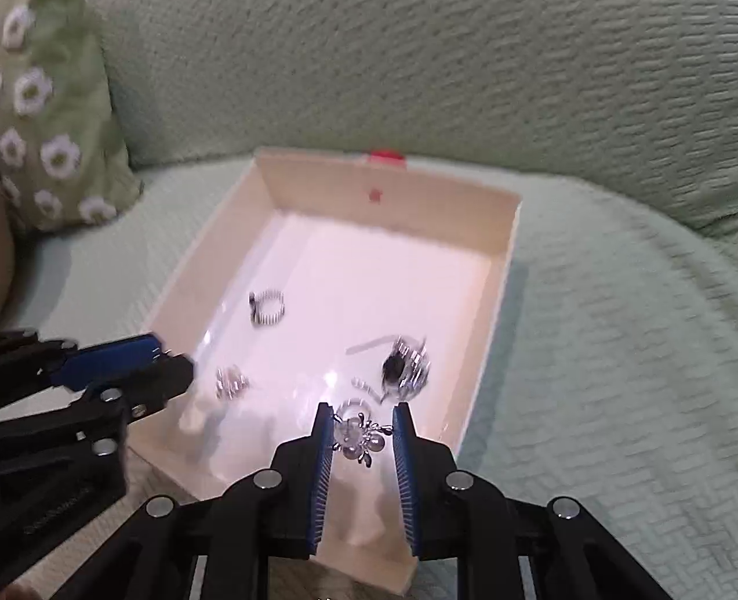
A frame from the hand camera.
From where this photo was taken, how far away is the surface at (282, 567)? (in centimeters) 14.7 centimeters.
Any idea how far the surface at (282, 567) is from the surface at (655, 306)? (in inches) 10.8 inches.
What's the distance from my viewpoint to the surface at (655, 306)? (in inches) 7.0 inches.
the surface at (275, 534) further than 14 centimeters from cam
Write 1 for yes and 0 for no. 0
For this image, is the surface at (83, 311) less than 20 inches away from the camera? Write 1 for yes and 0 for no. 1
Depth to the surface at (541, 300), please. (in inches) 7.9 inches.
